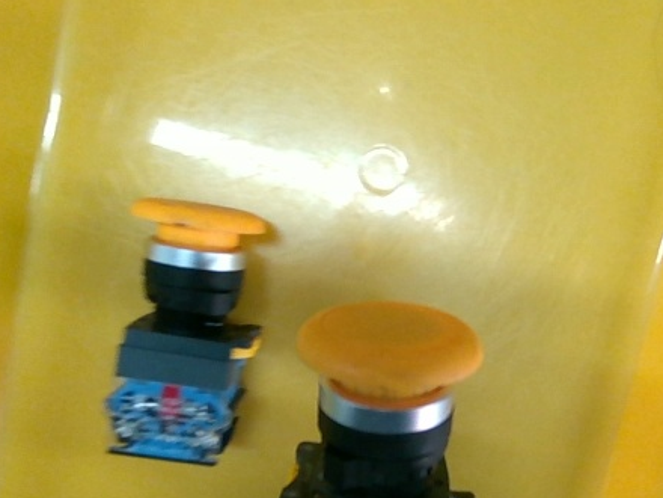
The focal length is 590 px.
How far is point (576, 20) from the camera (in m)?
0.202
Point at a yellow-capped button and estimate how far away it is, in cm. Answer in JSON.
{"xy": [383, 350], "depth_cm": 12.6}
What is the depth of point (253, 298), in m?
0.200
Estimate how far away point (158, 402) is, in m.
0.174
